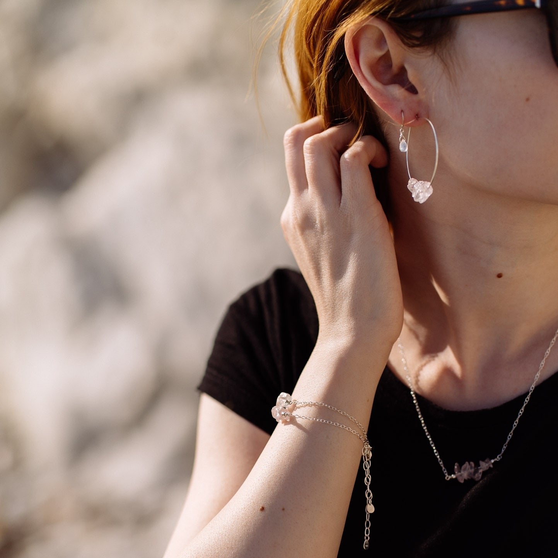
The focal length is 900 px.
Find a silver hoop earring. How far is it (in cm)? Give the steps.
Location: (413, 184)
Edge pixels: (402, 112), (422, 202)
Size in the image = sqrt((422 - 402)^2 + (202 - 112)^2) = 92 px
Actual size ≈ 5.7 cm
Distance from the camera = focal length * actual size / size in the image = 900 * 5.7 / 92 = 55.8 cm
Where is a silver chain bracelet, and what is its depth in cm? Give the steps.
Location: (289, 414)
Edge pixels: (283, 391), (369, 546)
Size in the image = sqrt((369 - 283)^2 + (546 - 391)^2) = 177 px
Actual size ≈ 10.8 cm
Distance from the camera = focal length * actual size / size in the image = 900 * 10.8 / 177 = 54.9 cm
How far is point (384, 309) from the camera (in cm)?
56.0
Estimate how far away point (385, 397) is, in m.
0.595
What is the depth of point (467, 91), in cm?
50.9
